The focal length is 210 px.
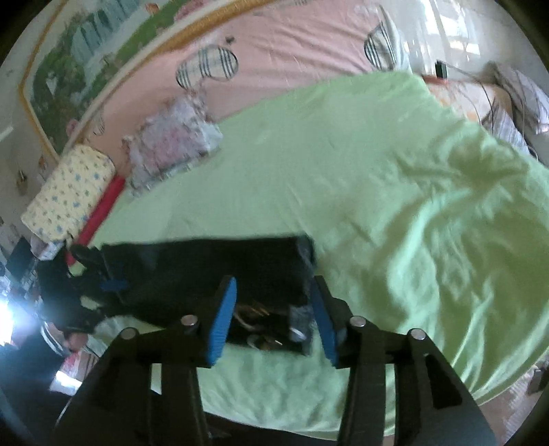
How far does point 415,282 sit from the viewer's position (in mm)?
131

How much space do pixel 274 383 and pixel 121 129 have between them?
957 mm

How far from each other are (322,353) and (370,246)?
0.098m

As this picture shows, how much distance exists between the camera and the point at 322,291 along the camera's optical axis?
0.319ft

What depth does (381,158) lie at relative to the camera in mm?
259

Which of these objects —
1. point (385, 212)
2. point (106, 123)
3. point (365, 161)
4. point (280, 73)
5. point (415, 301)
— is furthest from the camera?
point (106, 123)

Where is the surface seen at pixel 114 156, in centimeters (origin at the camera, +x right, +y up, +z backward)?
(-73.5, 32.3, -74.0)

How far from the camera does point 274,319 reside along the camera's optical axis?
0.497 feet

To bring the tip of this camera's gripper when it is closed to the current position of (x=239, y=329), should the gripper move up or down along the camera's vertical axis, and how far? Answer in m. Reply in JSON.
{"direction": "down", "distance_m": 0.049}

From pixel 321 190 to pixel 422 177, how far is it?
0.134 metres

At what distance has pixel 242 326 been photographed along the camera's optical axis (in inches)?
6.26

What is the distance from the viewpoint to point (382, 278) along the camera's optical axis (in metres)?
0.144

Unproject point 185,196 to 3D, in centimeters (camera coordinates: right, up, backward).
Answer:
(-20.8, 7.1, -47.5)

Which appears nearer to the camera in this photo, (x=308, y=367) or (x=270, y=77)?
(x=308, y=367)

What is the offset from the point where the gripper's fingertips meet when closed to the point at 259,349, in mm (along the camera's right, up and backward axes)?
(-11, -60, -15)

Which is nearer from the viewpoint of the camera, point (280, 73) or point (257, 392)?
point (257, 392)

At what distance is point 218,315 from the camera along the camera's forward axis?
0.082m

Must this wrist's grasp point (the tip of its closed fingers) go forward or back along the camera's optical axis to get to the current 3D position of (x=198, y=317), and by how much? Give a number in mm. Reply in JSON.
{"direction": "back", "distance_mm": 50}

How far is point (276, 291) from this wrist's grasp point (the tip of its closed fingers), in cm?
4.3

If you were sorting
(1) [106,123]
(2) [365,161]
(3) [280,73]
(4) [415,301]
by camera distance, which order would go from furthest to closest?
(1) [106,123] → (3) [280,73] → (2) [365,161] → (4) [415,301]

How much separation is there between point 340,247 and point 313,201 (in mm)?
84

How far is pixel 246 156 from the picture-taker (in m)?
0.446

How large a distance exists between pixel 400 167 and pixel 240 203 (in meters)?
0.240

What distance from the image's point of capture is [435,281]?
0.125 m

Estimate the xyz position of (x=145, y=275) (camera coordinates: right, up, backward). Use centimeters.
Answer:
(-19.7, -7.7, -28.0)

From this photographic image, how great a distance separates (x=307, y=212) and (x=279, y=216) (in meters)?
0.037

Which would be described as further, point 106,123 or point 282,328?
point 106,123
